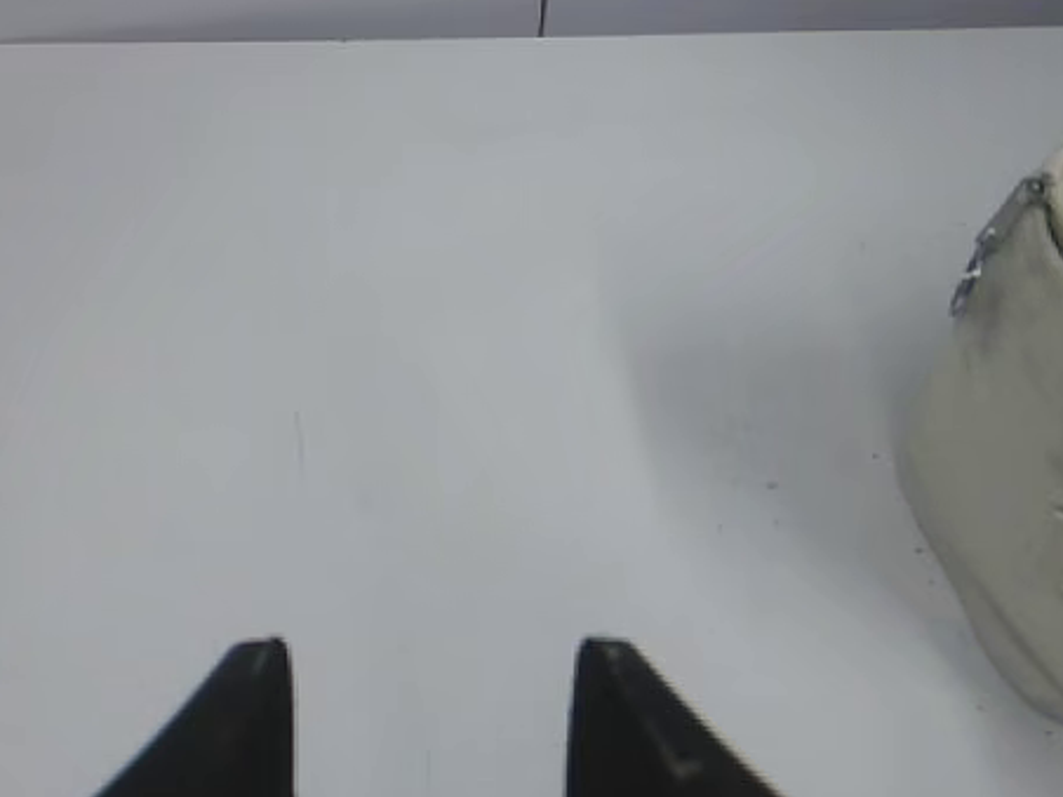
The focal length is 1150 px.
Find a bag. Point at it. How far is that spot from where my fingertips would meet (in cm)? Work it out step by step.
Where the fingertips would meet: at (428, 751), depth ≈ 12.0 cm
Bag: at (1038, 497), depth ≈ 35.9 cm
Forward = object depth − fingertip depth = 35.9 − 12.0 = 23.9 cm
Right of the fingertips ≈ 19.3 cm
Down from the fingertips ≈ -0.9 cm
Distance = √(forward² + right² + down²) = √(23.9² + 19.3² + (-0.9)²) = 30.7 cm
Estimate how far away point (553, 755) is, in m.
0.387
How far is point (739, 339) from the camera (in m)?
0.518
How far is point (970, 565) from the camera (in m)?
0.405
